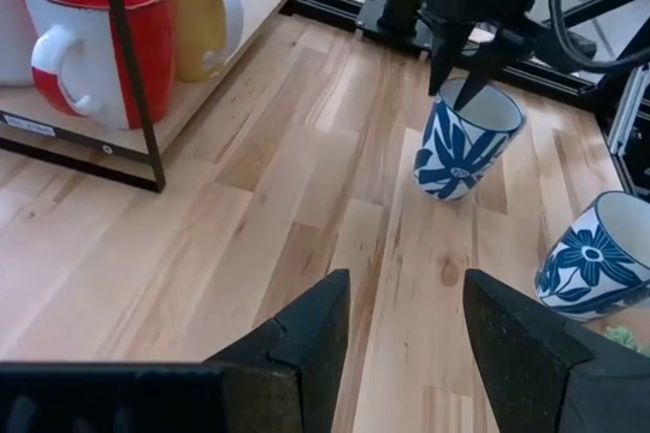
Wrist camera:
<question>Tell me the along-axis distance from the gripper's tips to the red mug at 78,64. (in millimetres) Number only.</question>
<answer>170</answer>
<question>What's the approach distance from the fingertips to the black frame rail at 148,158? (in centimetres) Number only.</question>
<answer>21.1</answer>
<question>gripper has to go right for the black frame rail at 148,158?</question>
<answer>no</answer>
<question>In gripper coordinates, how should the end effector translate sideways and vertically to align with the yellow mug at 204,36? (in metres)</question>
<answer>0.163 left and 0.091 up</answer>
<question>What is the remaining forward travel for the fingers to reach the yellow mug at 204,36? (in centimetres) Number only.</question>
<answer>27.7</answer>
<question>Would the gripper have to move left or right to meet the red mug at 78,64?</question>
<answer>left</answer>
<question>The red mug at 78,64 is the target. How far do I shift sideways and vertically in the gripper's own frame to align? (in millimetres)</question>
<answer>203 left and 65 up</answer>
